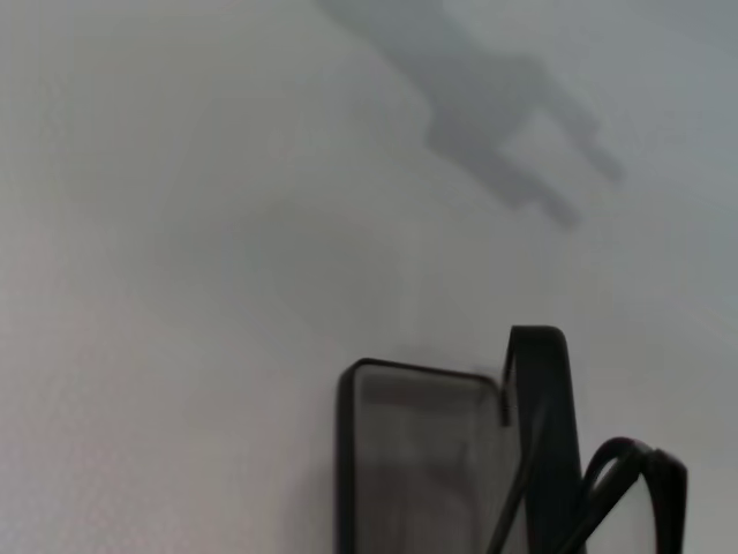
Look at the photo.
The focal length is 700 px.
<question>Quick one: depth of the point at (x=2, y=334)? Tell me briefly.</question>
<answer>Close to 199 millimetres.</answer>
